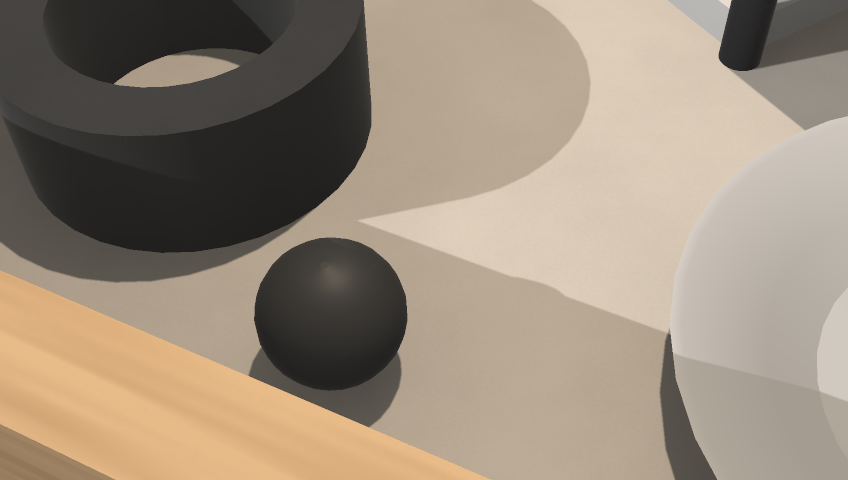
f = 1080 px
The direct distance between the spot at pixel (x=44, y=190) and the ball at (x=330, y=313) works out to 11.5 cm.
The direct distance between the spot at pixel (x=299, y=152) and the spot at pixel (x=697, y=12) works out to 16.3 cm.
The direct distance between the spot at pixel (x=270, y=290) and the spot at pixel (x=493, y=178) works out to 9.8 cm.
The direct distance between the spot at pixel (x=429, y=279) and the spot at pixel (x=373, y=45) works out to 10.9 cm.
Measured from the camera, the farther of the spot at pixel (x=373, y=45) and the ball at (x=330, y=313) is the spot at pixel (x=373, y=45).
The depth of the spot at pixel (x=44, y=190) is 32.4 cm.
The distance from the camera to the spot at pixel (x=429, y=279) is 31.4 cm.
